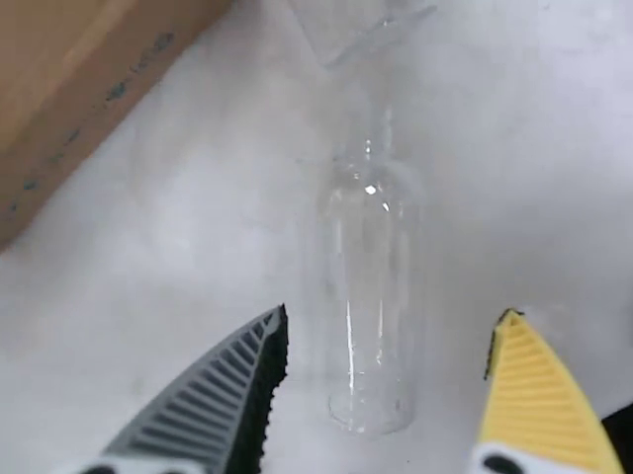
### At what distance from the camera does point 577,62 appear, in m?
I'd say 0.166 m.

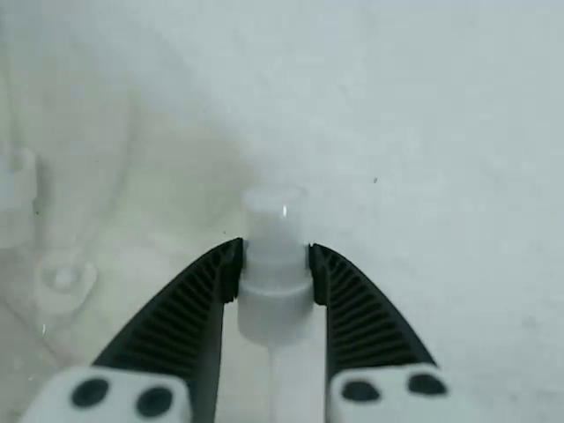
### At what distance from the camera does point 546,331 appear, in m?
I'd say 0.190 m.

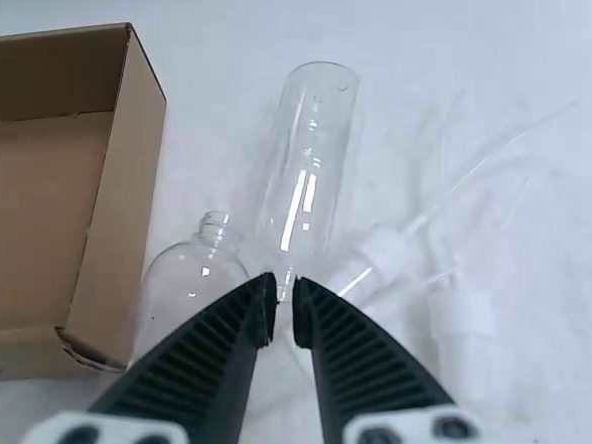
### At what distance from the camera does point 192,325 appear, in m?
I'd say 0.110 m.

